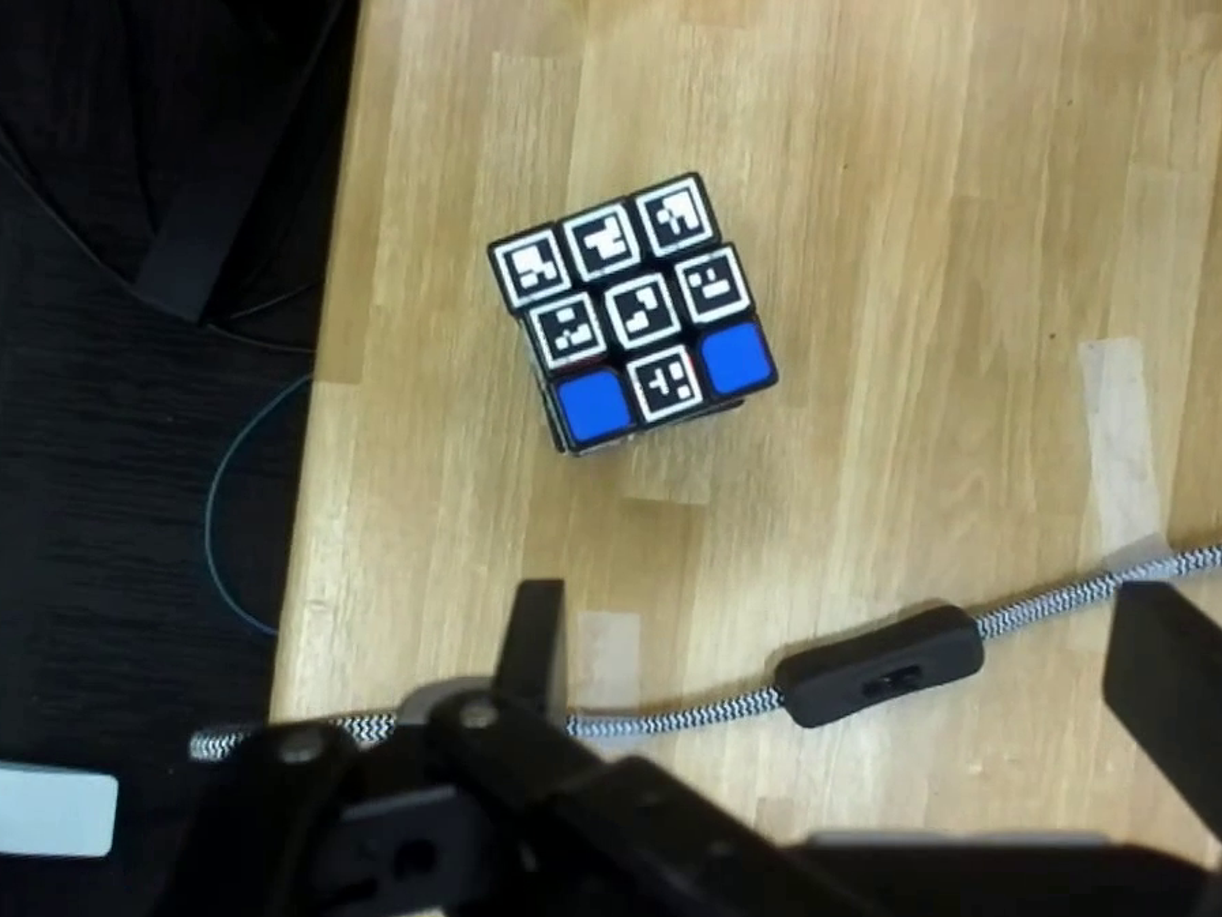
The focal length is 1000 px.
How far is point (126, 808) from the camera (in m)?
1.007
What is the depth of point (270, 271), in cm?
100.3
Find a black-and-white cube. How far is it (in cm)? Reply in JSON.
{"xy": [639, 301], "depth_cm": 24.2}
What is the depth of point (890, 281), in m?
0.300
